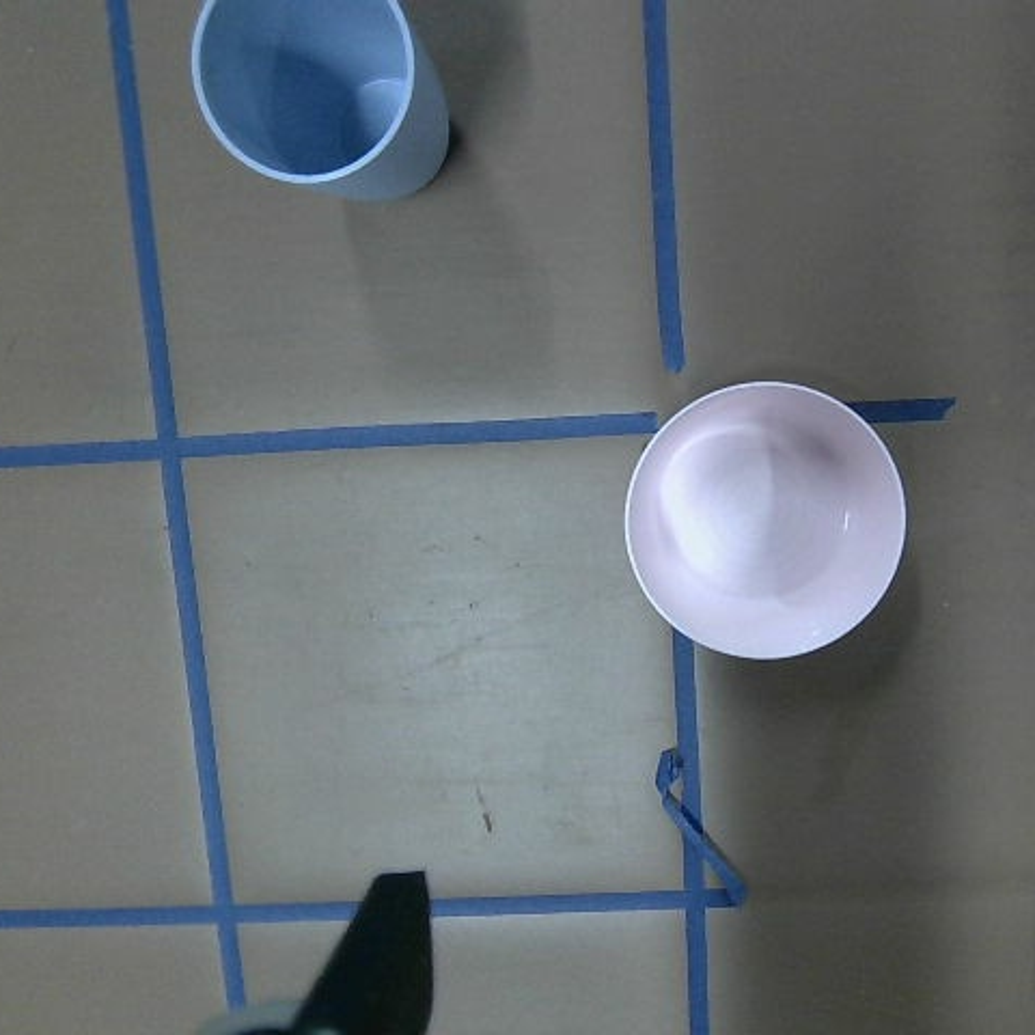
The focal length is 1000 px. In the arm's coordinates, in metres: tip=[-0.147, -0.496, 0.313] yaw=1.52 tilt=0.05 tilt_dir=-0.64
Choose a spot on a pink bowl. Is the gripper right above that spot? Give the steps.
Pink bowl: at (766, 518)
Spot straight below the gripper: (709, 544)
Offset right in the picture ≈ 0.027 m
Offset up in the picture ≈ 0.011 m
Picture right, in the arm's axes = (cos(yaw), sin(yaw)) = (cos(1.52), sin(1.52)) = (0.051, 0.999)
Picture up, in the arm's axes = (-sin(yaw), cos(yaw)) = (-0.999, 0.051)
Move = offset right × picture right + offset up × picture up = 0.027 × (0.051, 0.999) + 0.011 × (-0.999, 0.051) = (-0.010, 0.028) m
Target = tip + move = (-0.147, -0.496) + (-0.010, 0.028) = (-0.157, -0.468) m
Distance to move = √((-0.010)² + 0.028²) = 0.030 m
Lined up (within 0.02 m)? 0.030 ≥ 0.02, so no
